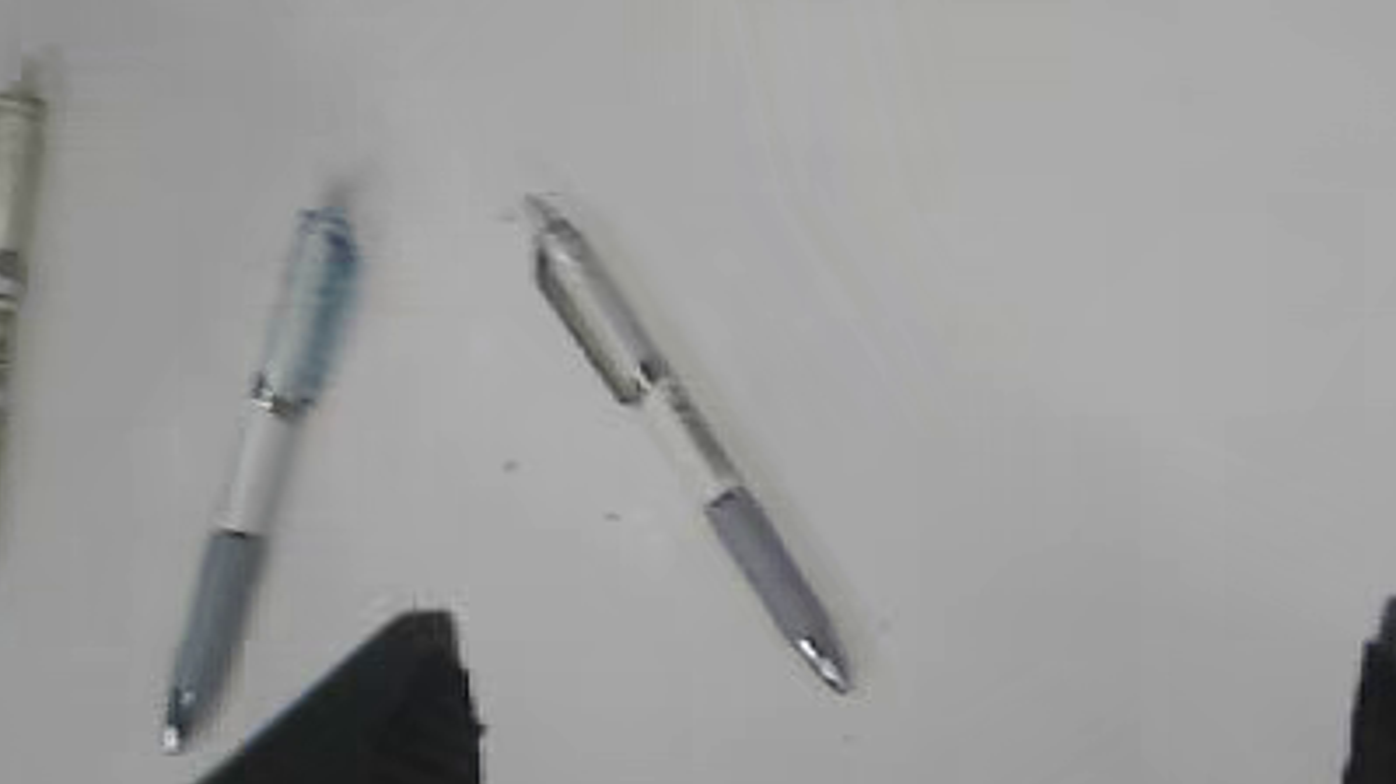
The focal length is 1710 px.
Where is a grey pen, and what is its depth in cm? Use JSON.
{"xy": [680, 439], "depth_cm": 43.2}
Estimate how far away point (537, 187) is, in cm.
45.5
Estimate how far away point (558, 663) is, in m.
0.43
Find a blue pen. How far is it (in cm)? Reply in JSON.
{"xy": [257, 467], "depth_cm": 43.7}
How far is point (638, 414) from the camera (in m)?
0.44
